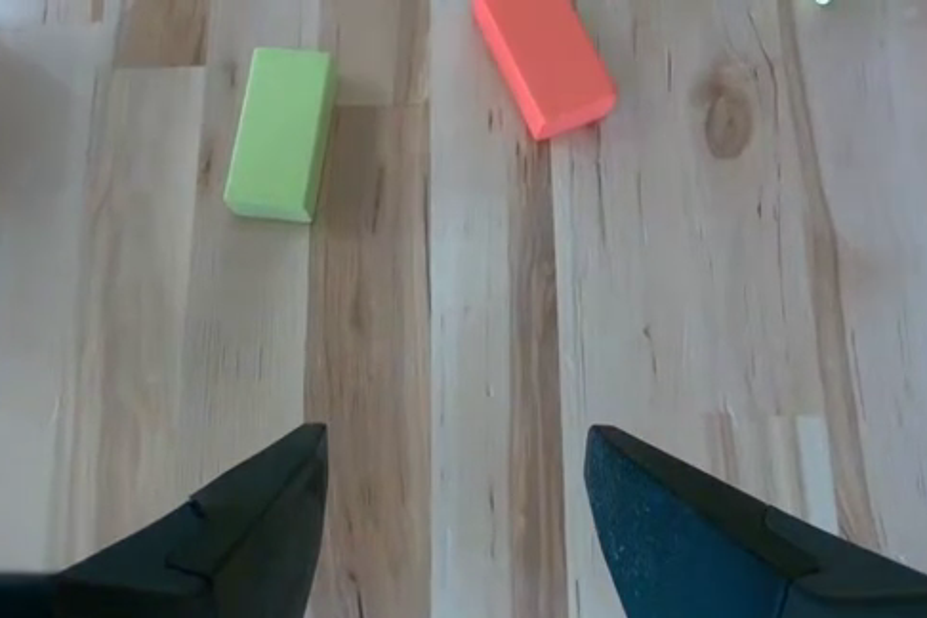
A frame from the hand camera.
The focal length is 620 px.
The green bar has a width of 31 mm.
In camera coordinates, the green bar has a depth of 215 mm.
At full length, the green bar measures close to 63 mm.
